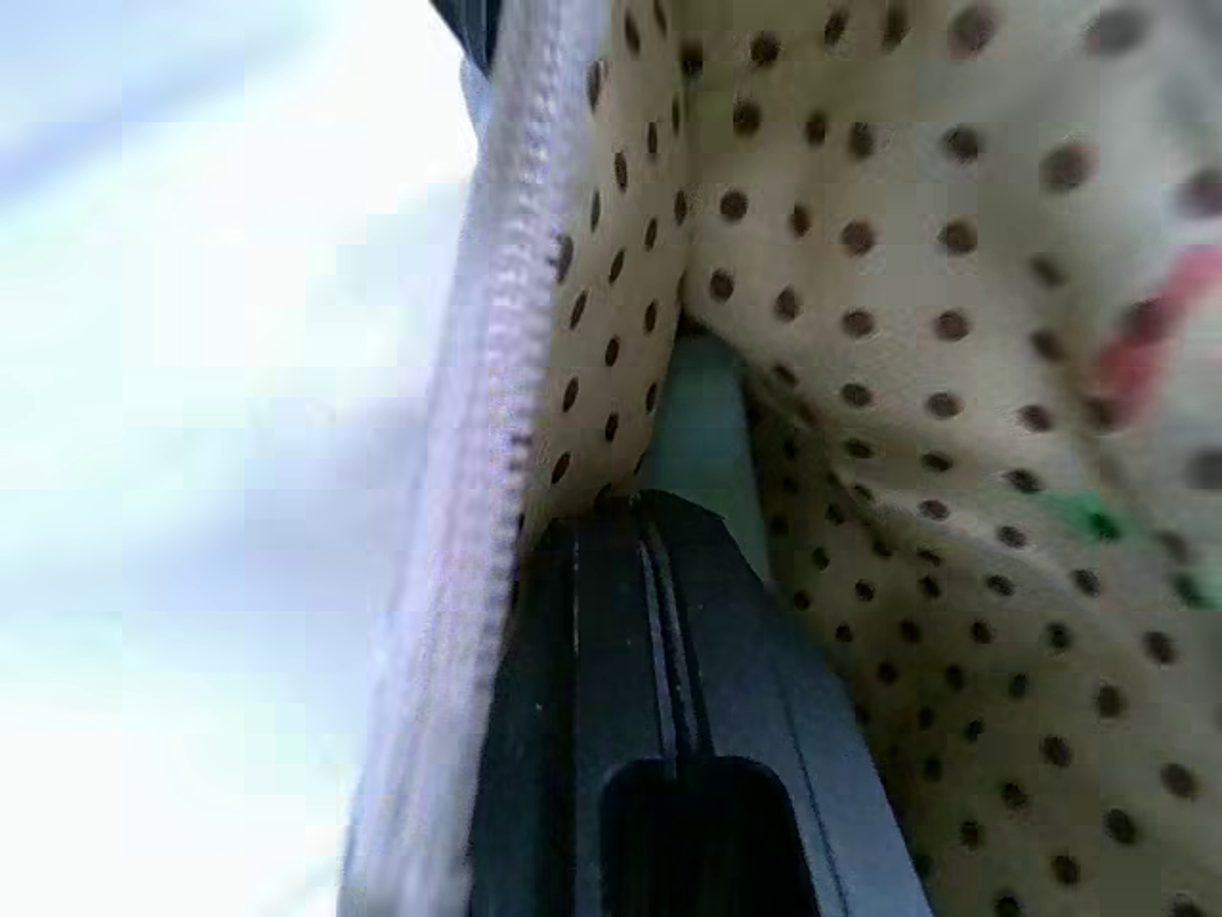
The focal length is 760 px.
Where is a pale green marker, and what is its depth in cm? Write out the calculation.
Pixel: (707, 430)
Opposite edges: (642, 471), (749, 455)
Size in pixels = sqrt((749 - 642)^2 + (471 - 455)^2) = 108 px
Physical size ≈ 1.5 cm
Depth = focal length * physical size / size in pixels = 760 * 1.5 / 108 = 10.6 cm
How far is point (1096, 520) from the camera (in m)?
0.07
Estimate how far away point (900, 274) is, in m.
0.07
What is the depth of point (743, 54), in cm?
7.8
